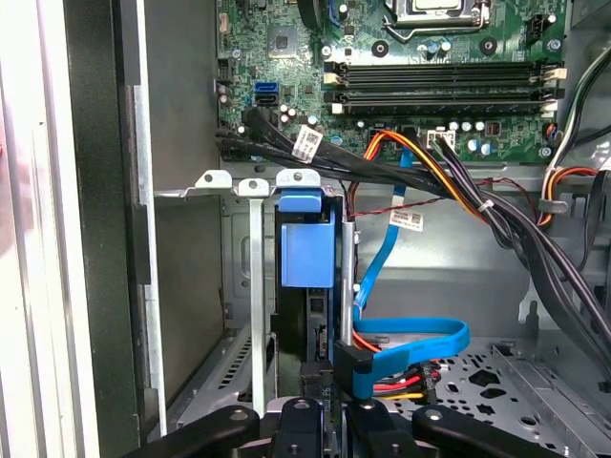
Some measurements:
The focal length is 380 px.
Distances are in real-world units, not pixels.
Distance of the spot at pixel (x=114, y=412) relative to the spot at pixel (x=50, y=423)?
around 29 cm
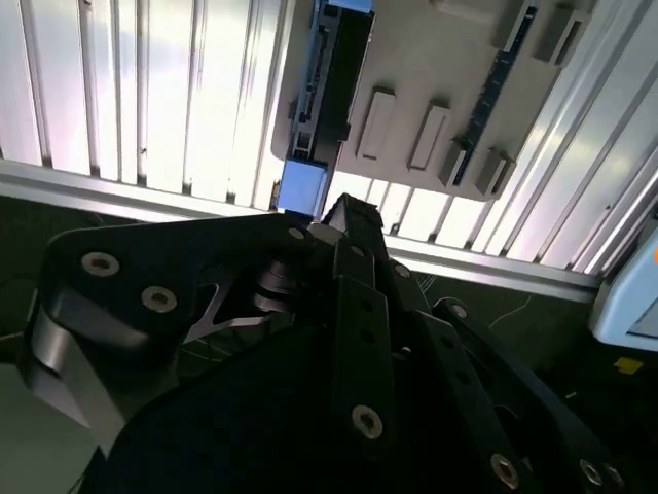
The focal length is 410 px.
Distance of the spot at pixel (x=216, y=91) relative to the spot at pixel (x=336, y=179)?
around 12 cm
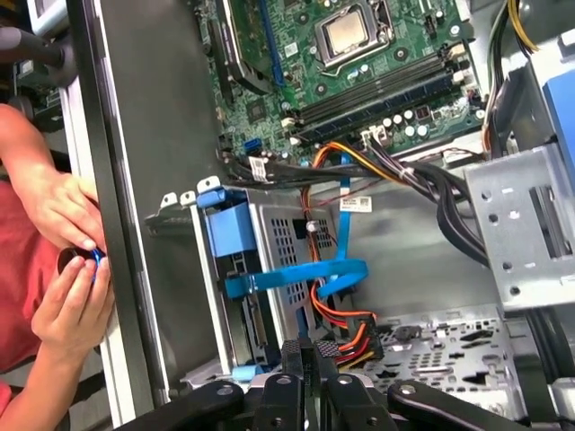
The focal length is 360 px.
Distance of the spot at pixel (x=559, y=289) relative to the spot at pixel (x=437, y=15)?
around 24 cm
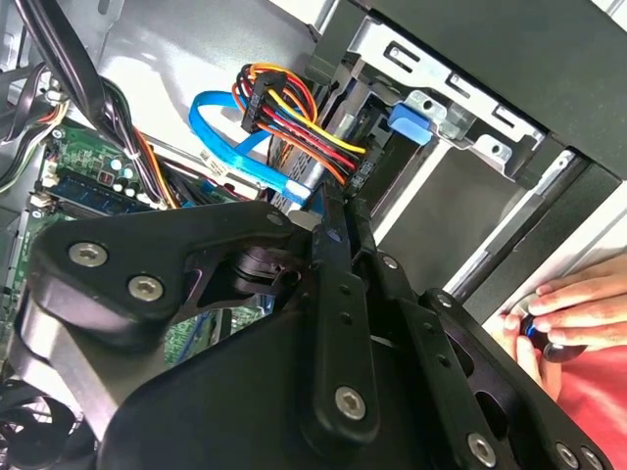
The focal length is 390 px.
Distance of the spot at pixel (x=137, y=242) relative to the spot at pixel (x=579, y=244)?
around 44 cm
